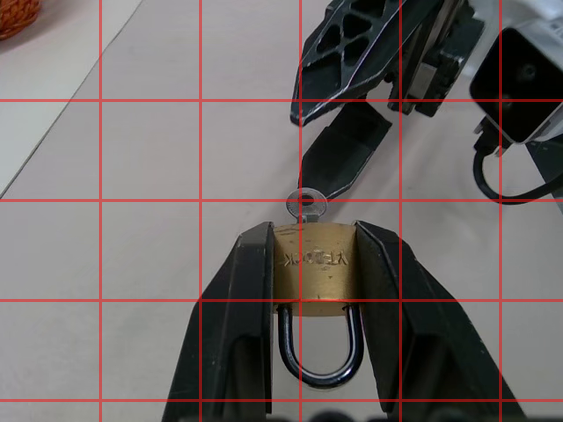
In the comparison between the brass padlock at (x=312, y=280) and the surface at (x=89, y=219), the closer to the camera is the brass padlock at (x=312, y=280).
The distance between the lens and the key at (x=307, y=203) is 113 millimeters.
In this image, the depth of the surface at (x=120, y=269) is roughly 218 millimeters.
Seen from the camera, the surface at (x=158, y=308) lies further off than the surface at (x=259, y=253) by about 126 millimeters.
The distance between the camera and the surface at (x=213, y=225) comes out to 235 millimeters.
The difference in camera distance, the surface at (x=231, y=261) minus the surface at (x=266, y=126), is -210 millimeters.
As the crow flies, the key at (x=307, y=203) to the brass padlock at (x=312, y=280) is 34 millimeters.
